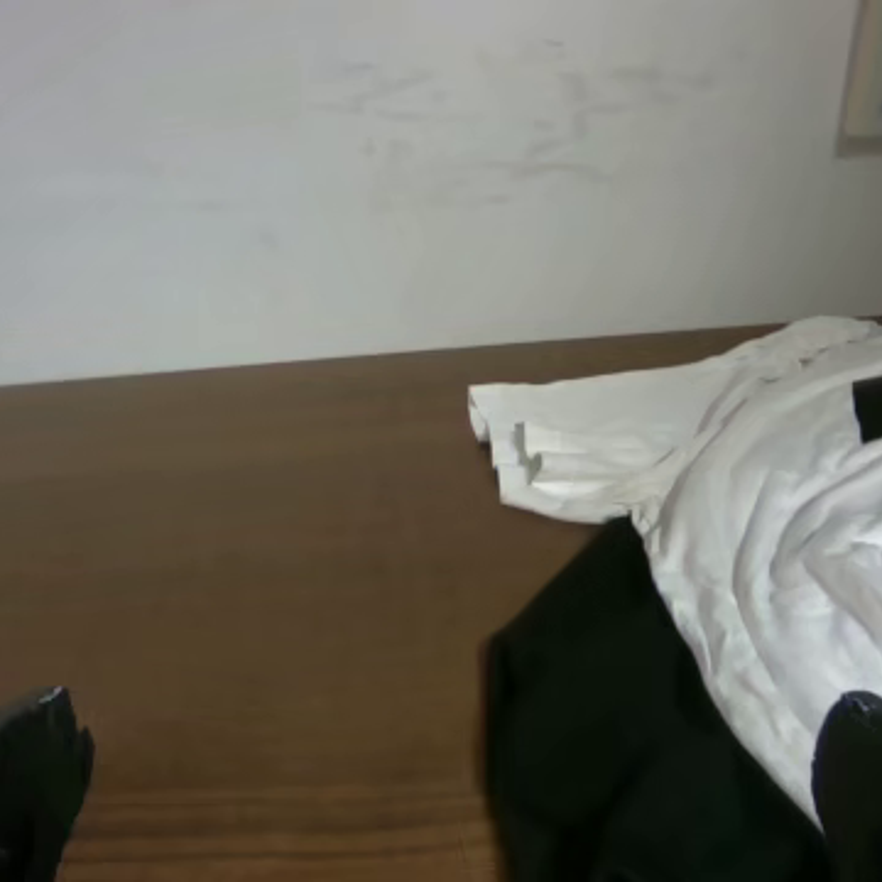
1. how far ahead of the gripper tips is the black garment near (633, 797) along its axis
11.1 centimeters
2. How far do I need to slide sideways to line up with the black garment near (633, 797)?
right: 5.8 centimeters
